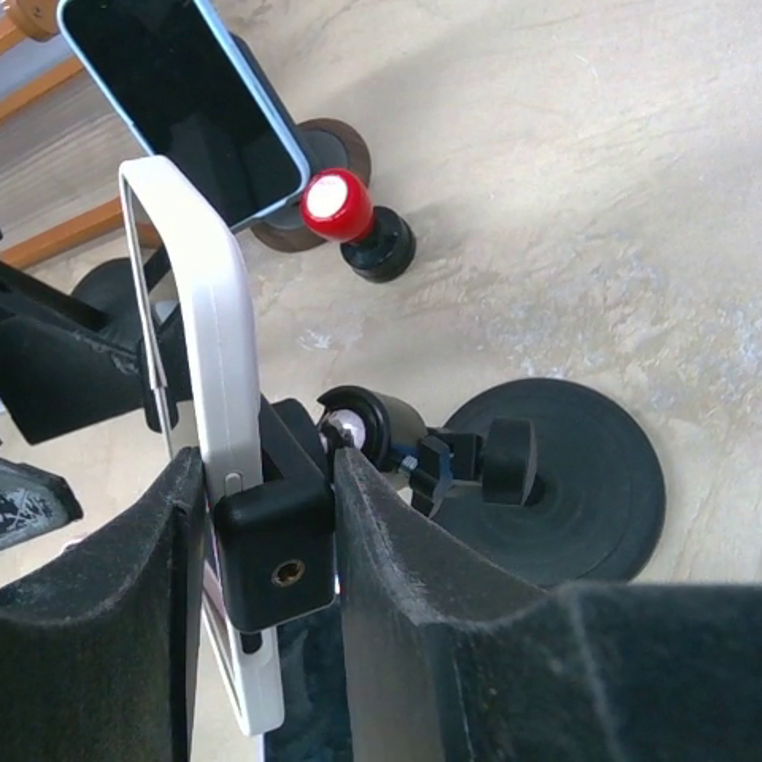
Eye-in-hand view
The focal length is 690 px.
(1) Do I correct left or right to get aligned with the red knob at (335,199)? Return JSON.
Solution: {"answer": "right"}
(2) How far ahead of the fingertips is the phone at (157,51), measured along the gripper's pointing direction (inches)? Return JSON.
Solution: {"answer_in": 11.1}
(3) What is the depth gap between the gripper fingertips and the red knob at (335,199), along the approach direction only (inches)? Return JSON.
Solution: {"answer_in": 8.5}
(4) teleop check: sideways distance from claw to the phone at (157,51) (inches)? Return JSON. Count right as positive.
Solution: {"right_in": -2.5}
